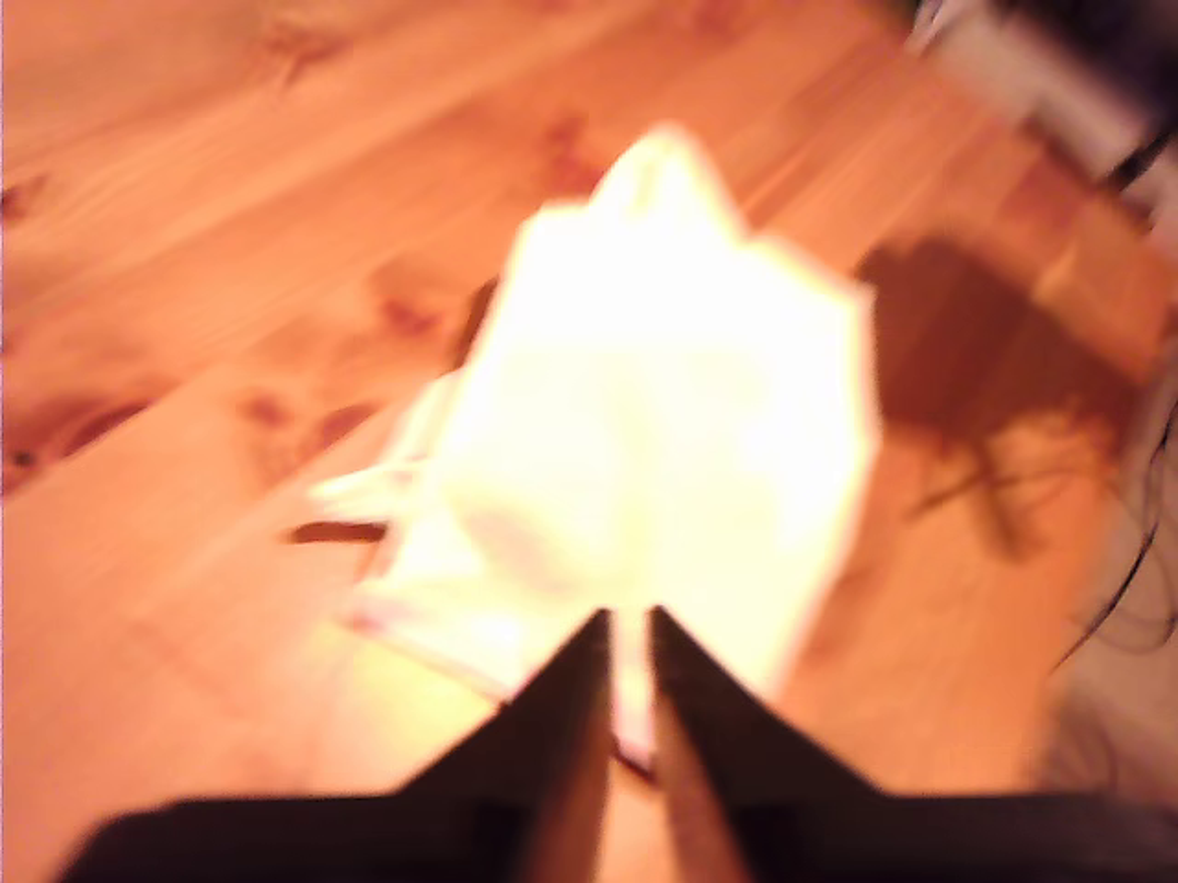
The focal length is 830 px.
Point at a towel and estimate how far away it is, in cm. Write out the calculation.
Position in the image: (661, 444)
Opposite edges: (473, 343), (818, 613)
Size in the image = sqrt((818 - 473)^2 + (613 - 343)^2) = 438 px
Real size ≈ 15.5 cm
Depth = focal length * real size / size in the image = 830 * 15.5 / 438 = 29.4 cm
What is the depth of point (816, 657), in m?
0.287
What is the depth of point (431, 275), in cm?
30.0
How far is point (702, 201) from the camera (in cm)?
36.5
